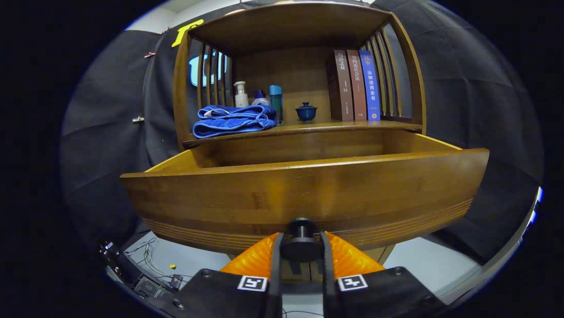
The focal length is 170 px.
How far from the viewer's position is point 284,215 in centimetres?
14.7

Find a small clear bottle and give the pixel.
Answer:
[261,99]

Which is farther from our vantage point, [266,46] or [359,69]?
[266,46]

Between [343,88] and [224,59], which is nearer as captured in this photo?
[343,88]

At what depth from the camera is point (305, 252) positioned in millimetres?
108

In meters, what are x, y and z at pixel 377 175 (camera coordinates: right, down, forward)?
(0.081, 0.016, 0.127)

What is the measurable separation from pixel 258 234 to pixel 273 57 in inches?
26.73

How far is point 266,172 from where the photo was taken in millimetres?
137

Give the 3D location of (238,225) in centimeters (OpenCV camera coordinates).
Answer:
(-4.7, 7.7, 15.7)

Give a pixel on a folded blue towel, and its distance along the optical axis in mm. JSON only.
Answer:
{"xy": [234, 120], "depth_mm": 331}

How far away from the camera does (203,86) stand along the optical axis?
428mm

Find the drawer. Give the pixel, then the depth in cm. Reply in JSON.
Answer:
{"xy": [305, 195], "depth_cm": 13.9}

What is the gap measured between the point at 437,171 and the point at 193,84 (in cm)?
120.9

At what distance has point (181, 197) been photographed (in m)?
0.156

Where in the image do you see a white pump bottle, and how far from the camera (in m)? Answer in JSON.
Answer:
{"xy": [240, 94], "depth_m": 0.493}

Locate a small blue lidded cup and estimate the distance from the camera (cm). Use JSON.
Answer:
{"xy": [306, 111], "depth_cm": 49.6}

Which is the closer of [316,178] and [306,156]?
[316,178]

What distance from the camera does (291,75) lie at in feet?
1.858

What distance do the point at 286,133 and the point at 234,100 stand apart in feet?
1.344

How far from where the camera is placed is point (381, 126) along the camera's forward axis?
0.272 meters

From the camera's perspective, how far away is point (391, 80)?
1.168ft

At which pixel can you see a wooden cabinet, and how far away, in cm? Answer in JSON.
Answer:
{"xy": [299, 77], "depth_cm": 56.5}

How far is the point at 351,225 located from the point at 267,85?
61.4 cm
